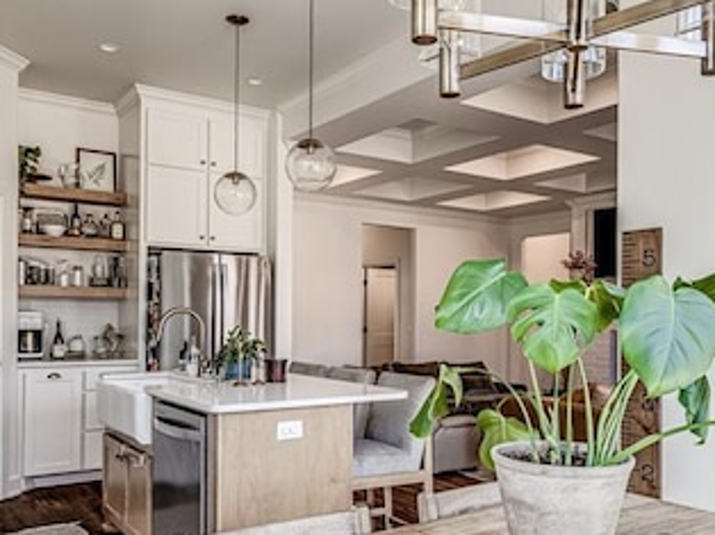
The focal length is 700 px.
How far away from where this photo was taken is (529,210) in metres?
9.33

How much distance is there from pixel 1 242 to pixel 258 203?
1.96 meters

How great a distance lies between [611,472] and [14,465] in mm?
4749

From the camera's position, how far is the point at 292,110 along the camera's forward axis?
5.71 m

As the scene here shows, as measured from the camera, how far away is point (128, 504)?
11.6 feet

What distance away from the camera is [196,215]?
5.66 m

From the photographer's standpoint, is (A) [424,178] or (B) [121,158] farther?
(A) [424,178]

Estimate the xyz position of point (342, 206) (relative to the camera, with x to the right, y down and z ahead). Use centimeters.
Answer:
(-18, -72, 864)

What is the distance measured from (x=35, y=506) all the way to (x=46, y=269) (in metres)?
1.88

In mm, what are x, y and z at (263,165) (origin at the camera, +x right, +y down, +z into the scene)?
(-806, -855, 6098)

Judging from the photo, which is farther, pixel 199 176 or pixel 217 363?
pixel 199 176

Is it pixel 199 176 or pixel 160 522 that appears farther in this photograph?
pixel 199 176

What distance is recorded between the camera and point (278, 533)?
145 centimetres

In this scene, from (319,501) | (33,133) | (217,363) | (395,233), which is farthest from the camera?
(395,233)

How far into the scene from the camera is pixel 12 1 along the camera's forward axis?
411 cm

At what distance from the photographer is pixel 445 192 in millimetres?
8362

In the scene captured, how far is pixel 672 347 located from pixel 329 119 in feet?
14.3

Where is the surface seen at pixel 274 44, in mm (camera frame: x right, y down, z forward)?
(-526, -1398, 4595)

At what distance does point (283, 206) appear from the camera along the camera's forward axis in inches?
232

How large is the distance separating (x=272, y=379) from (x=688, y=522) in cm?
221

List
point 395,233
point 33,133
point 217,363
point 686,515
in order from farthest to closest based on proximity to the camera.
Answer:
point 395,233, point 33,133, point 217,363, point 686,515

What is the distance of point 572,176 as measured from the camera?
7.31 meters

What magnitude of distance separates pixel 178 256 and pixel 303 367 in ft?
5.11
